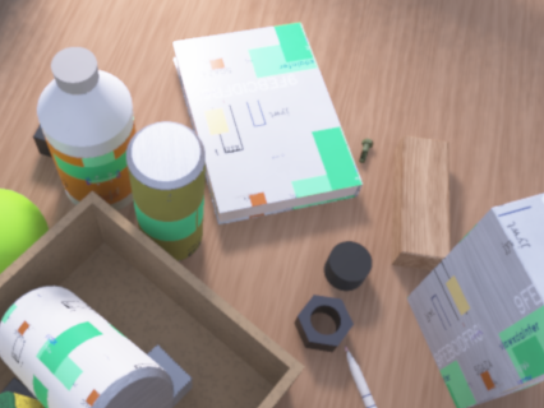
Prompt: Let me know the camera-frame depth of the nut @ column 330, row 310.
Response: about 50.8 centimetres

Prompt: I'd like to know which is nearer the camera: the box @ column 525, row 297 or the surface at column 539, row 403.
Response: the box @ column 525, row 297

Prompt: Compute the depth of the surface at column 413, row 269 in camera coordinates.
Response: about 54.6 centimetres

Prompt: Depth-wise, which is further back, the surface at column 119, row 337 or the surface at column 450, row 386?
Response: the surface at column 450, row 386

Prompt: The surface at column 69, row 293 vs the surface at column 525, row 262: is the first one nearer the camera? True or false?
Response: false

